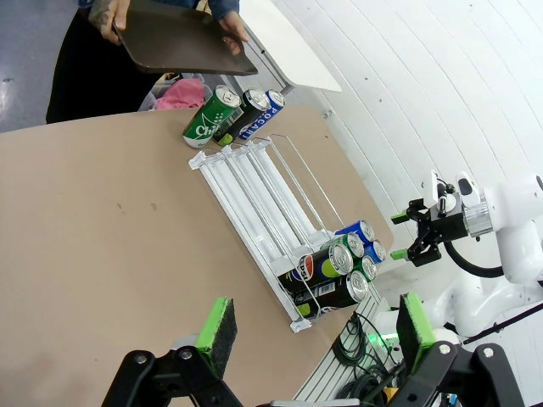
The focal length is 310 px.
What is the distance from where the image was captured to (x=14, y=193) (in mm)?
307

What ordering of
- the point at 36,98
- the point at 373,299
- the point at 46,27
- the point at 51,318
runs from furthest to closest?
1. the point at 46,27
2. the point at 36,98
3. the point at 373,299
4. the point at 51,318

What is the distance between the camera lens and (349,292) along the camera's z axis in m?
0.477

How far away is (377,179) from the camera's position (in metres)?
1.819

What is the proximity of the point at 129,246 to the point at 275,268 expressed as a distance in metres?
0.275

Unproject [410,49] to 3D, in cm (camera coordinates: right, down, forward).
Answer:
(78.0, -88.7, 144.8)

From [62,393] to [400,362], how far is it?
1057 millimetres

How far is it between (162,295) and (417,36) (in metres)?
1.755

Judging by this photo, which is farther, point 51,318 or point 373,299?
point 373,299

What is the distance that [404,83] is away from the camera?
1.535 metres

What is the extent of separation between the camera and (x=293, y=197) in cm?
72.3

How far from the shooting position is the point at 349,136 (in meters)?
1.837

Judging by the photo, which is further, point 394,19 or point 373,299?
point 394,19

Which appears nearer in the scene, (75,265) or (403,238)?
(75,265)

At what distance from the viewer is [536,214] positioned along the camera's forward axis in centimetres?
40.6

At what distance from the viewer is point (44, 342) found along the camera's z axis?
0.266 m

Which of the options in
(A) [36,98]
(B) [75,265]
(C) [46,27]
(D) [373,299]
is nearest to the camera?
(B) [75,265]

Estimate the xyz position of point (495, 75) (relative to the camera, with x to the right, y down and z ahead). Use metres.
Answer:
(1.200, -0.703, 1.220)

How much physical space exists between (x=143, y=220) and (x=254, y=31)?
0.987 m

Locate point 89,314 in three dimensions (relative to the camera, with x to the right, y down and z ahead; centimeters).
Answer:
(-22.8, 13.4, 32.4)

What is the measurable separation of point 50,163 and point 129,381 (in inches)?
16.13

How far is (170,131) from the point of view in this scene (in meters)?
0.556

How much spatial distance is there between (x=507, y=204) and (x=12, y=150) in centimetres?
80.1
